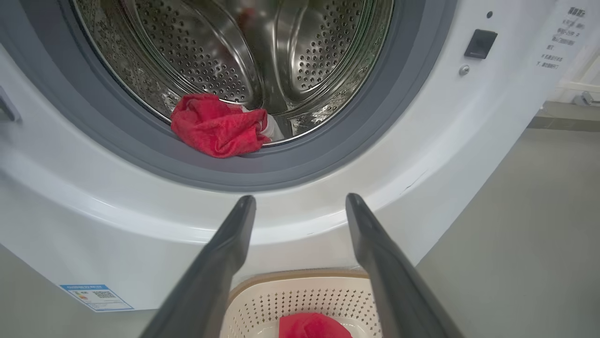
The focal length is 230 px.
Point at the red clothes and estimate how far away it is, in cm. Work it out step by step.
Position in the image: (215, 126)
Opposite edges: (171, 114), (269, 142)
Apparent size = √((269 − 171)² + (142 − 114)²) = 102 px
True size ≈ 12.2 cm
Depth = focal length × true size ÷ apparent size = 230 × 12.2 ÷ 102 = 27.5 cm
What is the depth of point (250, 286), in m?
0.343
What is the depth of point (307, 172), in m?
0.258
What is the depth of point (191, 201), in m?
0.264
